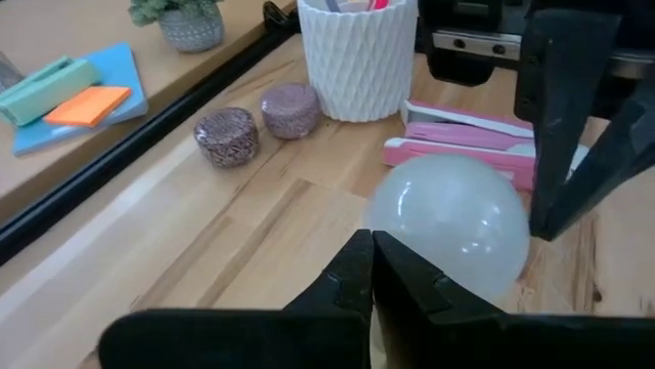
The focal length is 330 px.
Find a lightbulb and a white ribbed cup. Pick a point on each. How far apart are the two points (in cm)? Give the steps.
Lightbulb: pixel (444, 205), depth ≈ 11.7 cm
White ribbed cup: pixel (358, 42), depth ≈ 30.2 cm
Offset across the image ≈ 13.9 cm
Depth offset = 30.2 - 11.7 = 18.5 cm
Straight-line distance = √(offset across the image² + depth offset²) = √(13.9² + 18.5²) = 23.1 cm
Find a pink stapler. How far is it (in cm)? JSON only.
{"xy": [444, 131], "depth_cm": 32.2}
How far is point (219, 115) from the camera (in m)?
0.35
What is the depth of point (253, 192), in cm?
32.4
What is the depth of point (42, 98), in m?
0.41
